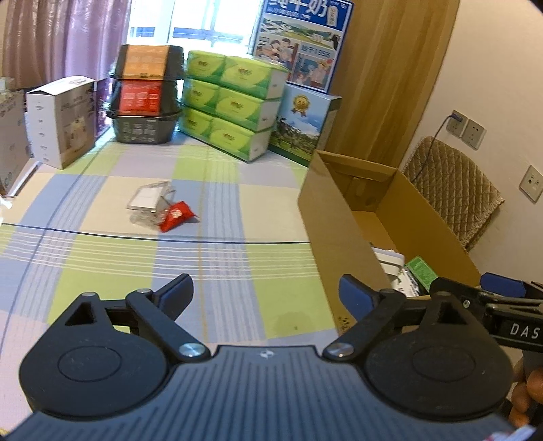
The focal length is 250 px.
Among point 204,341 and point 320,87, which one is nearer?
point 204,341

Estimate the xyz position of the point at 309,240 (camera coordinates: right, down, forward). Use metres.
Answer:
(0.076, 0.044, 0.458)

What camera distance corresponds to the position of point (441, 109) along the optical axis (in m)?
0.761

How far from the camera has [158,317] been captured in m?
0.074

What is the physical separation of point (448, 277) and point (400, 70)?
74.7 cm

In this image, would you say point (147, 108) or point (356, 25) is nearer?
point (147, 108)

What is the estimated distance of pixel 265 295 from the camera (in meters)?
0.349

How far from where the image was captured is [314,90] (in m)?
0.611

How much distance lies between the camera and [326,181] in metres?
0.400

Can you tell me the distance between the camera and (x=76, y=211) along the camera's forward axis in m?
0.366

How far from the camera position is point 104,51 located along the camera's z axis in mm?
989

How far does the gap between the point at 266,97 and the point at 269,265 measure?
0.370 meters

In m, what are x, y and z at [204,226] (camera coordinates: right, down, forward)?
(-0.107, 0.017, 0.427)

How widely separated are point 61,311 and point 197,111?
0.569m

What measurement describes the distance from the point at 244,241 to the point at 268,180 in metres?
0.212

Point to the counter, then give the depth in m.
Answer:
(220, 271), 0.363 m

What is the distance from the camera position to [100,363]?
4.6 centimetres

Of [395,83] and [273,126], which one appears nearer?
[273,126]

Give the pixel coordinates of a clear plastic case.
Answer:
(149,202)

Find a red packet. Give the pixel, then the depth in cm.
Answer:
[176,215], 40.0 cm
